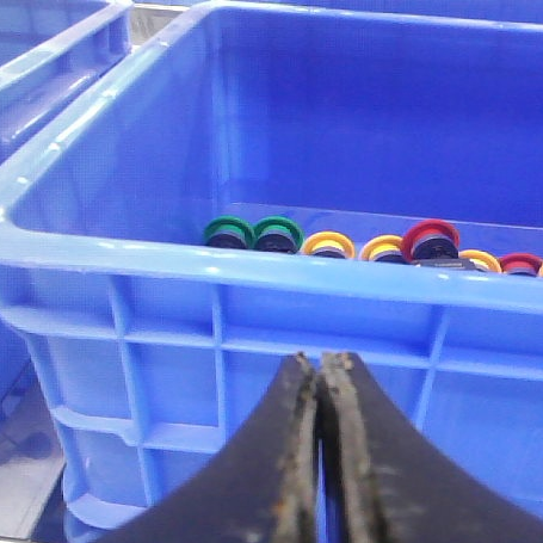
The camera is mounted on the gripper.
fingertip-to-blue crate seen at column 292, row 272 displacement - left: 1 centimetre, up: 1 centimetre, forward: 5 centimetres
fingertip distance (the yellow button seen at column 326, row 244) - 30 centimetres
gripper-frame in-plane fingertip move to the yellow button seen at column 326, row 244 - right: 1 centimetre / down: 6 centimetres
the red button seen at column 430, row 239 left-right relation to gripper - right
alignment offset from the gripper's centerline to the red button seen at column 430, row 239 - right: 8 centimetres, down: 5 centimetres
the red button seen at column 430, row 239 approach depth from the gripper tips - 27 centimetres
